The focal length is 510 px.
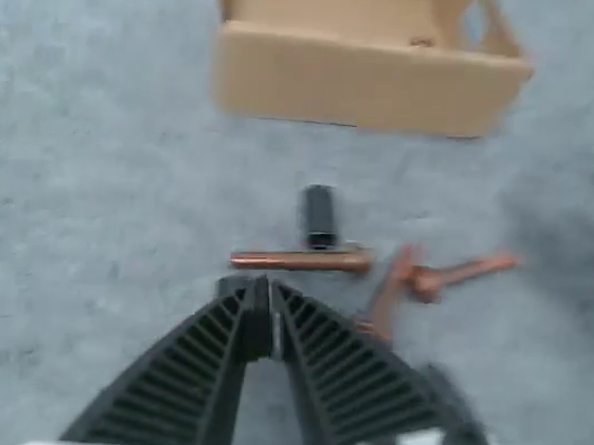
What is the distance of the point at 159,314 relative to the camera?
0.673 feet

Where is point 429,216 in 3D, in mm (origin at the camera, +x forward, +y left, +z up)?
(265, -68, 3)

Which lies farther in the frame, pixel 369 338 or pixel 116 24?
pixel 116 24

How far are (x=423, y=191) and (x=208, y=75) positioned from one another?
127 millimetres

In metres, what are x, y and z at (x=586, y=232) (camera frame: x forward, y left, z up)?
(0.295, -0.165, -0.005)

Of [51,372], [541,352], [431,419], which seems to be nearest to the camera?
[431,419]

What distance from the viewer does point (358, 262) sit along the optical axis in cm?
23.9

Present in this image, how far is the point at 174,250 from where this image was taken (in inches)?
8.56

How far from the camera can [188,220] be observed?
0.736 feet

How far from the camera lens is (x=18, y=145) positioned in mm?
218

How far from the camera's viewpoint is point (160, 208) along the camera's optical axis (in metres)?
0.223

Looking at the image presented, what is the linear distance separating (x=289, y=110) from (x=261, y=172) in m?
0.048

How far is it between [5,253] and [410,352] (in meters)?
0.175

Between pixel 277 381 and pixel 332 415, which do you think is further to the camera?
pixel 277 381

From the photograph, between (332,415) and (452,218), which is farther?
(452,218)

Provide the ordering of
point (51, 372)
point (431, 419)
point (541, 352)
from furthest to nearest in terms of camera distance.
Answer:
point (541, 352) → point (51, 372) → point (431, 419)

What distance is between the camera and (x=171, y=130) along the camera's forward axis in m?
0.239

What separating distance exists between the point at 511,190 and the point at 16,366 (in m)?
0.254

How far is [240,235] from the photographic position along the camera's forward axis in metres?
0.229

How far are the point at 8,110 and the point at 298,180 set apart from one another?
0.133 m

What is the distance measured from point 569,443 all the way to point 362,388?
200mm

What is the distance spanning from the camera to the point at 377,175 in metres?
0.264

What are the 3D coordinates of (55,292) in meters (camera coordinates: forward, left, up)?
(0.198, 0.093, -0.027)
